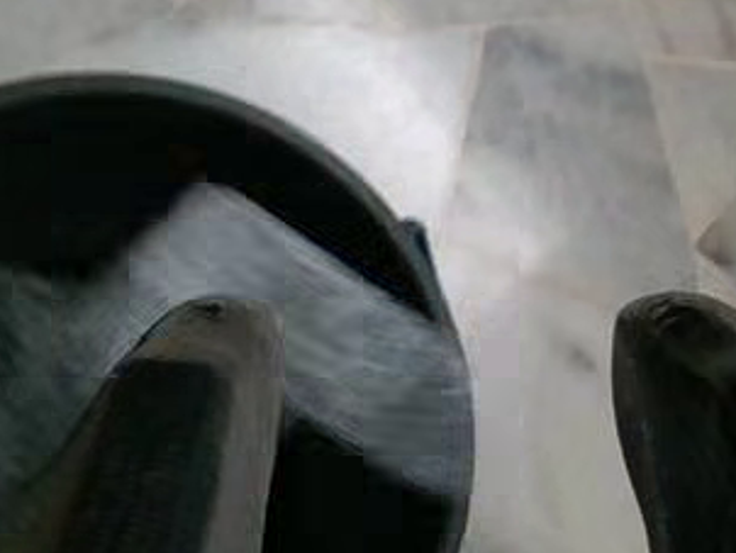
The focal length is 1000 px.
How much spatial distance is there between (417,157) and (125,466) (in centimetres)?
70.0

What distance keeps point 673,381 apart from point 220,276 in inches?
15.02

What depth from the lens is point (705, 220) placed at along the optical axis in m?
0.829

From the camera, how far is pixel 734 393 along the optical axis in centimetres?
7.2

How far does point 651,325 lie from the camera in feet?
0.304

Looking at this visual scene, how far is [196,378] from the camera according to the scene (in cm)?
7.3

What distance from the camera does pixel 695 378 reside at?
0.254 feet

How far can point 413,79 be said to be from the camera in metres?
0.769

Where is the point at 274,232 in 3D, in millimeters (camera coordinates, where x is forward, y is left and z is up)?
(455, 43, 20)

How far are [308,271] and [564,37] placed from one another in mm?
465

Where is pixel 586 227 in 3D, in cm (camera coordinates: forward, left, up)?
(78.8, -17.5, 3.9)

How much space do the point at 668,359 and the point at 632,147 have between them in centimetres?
77.0

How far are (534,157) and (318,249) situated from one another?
383 mm

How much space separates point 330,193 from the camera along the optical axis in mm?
423

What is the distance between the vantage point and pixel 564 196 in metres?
0.788

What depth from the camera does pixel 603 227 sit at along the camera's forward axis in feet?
2.603

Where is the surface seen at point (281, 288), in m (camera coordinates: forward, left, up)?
(0.446, 0.039, -0.005)
